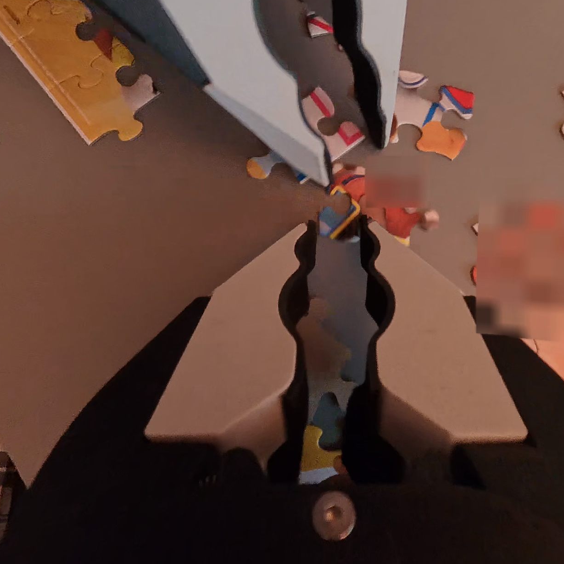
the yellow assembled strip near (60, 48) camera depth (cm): 18.4
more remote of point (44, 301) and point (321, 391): point (44, 301)
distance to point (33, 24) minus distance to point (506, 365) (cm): 11.7
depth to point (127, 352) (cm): 16.1
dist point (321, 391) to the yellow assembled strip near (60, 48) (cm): 19.6
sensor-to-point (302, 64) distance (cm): 16.5
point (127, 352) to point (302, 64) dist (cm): 14.6
